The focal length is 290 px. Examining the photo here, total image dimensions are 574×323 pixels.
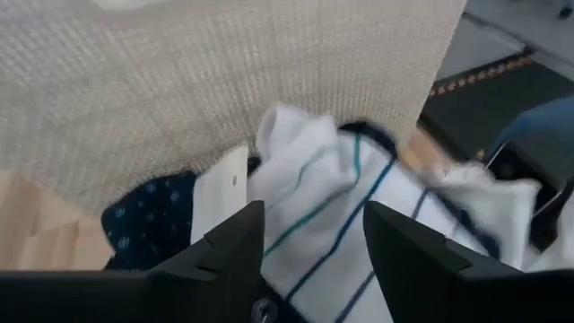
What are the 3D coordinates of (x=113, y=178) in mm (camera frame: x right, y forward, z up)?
(-110, 179, -9)

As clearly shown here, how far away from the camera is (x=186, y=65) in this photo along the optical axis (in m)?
0.136

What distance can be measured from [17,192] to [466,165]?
41.5 centimetres

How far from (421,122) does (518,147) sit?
0.332 ft

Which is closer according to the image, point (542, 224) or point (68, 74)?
point (68, 74)

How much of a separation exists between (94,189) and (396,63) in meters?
0.203

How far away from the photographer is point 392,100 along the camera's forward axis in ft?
0.645

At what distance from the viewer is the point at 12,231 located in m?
0.257

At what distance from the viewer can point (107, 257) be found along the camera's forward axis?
0.227 metres

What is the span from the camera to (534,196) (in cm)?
16.9

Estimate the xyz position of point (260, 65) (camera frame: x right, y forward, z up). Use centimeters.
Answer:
(-1.5, 14.8, 5.0)

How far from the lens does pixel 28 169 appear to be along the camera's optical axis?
0.157m

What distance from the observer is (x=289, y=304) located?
10.9 cm

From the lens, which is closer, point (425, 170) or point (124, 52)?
point (124, 52)

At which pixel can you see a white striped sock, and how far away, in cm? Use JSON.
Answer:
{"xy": [332, 215], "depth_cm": 11.9}

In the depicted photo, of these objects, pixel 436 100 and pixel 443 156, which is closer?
pixel 443 156

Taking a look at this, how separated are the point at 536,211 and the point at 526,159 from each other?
3.3 centimetres

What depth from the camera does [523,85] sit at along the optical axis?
1504mm
